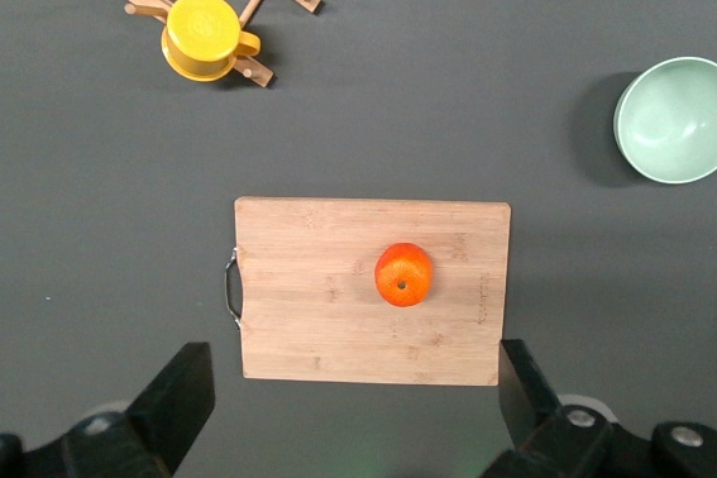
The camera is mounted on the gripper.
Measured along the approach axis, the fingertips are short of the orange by 38 cm.
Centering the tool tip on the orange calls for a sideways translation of 3 cm to the right.
